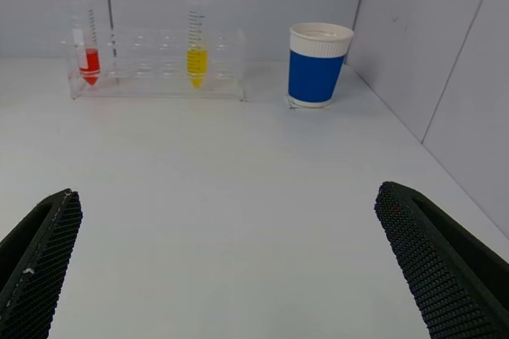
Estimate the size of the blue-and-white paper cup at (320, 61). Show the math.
Actual size ~ 11.0 cm
Edge pixels: (319, 107), (322, 23)
Size in the image = sqrt((322 - 319)**2 + (107 - 23)**2) = 84 px
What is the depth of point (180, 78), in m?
0.54
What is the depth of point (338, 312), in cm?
26.4
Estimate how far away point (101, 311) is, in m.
0.26
